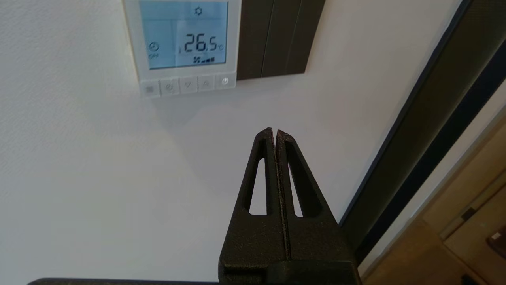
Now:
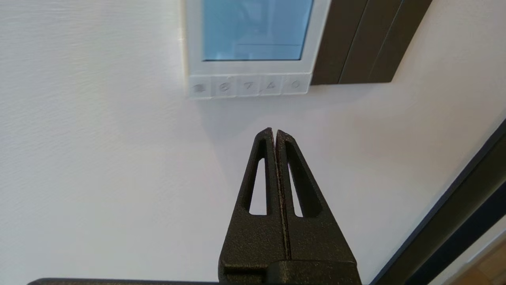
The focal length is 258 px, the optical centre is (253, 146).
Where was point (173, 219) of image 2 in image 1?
[142, 198]
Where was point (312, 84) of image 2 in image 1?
[238, 79]
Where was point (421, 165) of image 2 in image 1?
[348, 136]
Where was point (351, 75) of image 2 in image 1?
[270, 70]
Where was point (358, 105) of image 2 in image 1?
[283, 92]
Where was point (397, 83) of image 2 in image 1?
[310, 73]
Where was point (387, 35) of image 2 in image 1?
[292, 38]
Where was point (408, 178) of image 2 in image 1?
[340, 148]
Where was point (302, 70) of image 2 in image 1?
[228, 70]
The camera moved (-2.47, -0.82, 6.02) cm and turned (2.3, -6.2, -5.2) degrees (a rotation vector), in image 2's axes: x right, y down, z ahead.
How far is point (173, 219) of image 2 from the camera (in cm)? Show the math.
In image 1: (142, 198)
Lens distortion: small
Corrected for the turn = (142, 198) rotated by (-2.3, 6.2, 5.2) degrees = (168, 198)
Disparity in y = 198 - 219 = -21 px
Pixels from centre = 198 - 146 = 52 px
Depth = (focal length × move down - pixels from centre × move ahead) / disparity = (258 × (-0.82) - 52 × 6.02) / (-21) = (-211.56 - 313.04) / (-21) = -524.6 / (-21) = 25.0 cm
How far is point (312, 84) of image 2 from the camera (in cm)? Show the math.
In image 1: (238, 79)
Lens distortion: small
Corrected for the turn = (238, 79) rotated by (-2.3, 6.2, 5.2) degrees = (272, 90)
Disparity in x = 272 - 312 = -40 px
Pixels from centre = 272 - 253 = 19 px
Depth = (focal length × move right - pixels from centre × move ahead) / disparity = (258 × (-2.47) - 19 × 6.02) / (-40) = (-637.26 - 114.38) / (-40) = -751.64 / (-40) = 18.8 cm
